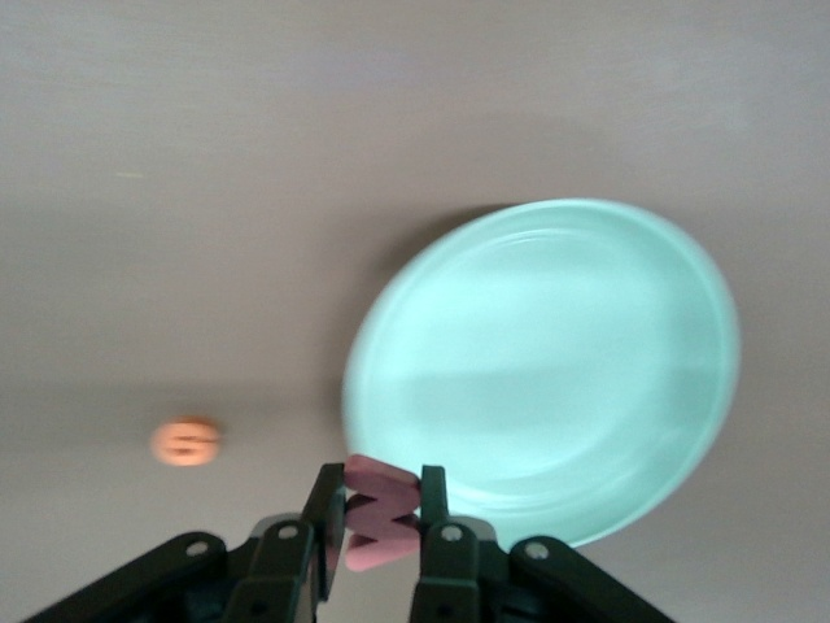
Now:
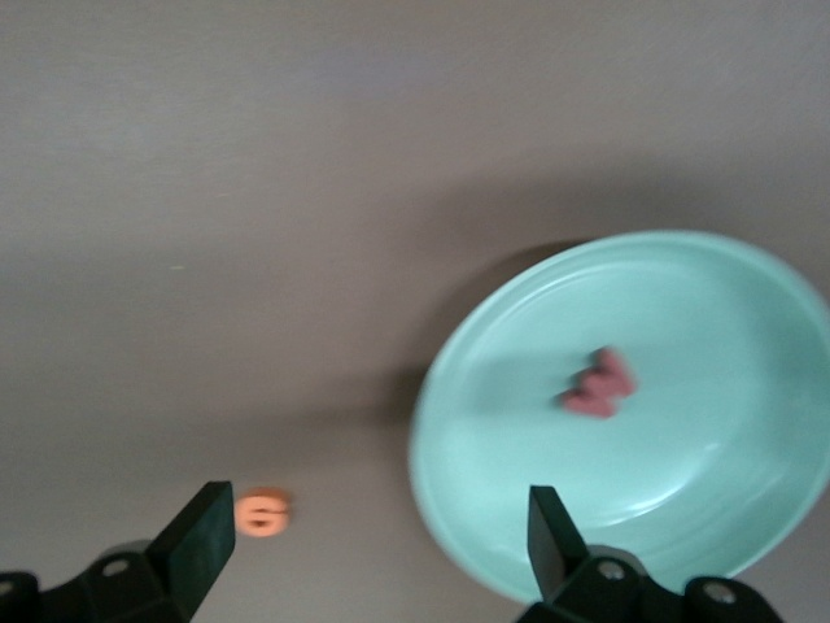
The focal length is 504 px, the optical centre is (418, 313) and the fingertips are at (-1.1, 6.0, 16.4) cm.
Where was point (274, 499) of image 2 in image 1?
[204, 427]
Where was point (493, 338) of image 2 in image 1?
[426, 295]
